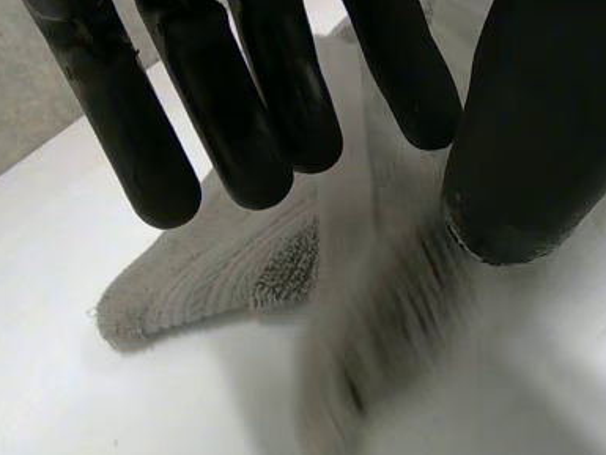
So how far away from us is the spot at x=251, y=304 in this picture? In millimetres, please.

257 mm

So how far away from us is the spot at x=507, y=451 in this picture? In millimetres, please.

158 mm

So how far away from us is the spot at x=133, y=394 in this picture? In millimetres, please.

256 mm

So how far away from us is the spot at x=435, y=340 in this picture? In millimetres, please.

194 mm

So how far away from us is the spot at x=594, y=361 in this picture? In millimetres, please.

163 mm

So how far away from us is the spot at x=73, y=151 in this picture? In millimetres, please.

544 mm

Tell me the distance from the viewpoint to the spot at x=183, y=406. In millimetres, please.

235 mm

